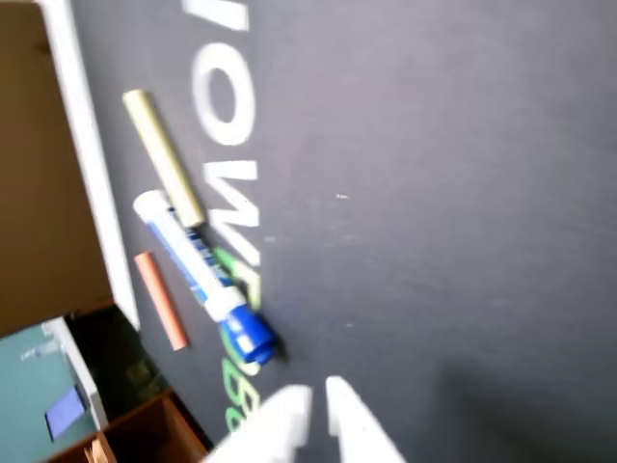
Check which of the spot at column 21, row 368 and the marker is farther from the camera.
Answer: spot at column 21, row 368
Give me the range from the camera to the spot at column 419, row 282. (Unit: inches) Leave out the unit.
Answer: 3.8
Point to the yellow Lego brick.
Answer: no yellow Lego brick in this image
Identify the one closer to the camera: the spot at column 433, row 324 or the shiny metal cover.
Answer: not in this picture
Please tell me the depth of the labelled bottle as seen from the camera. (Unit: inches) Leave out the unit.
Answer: not found
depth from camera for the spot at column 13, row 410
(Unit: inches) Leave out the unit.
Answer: 69.3
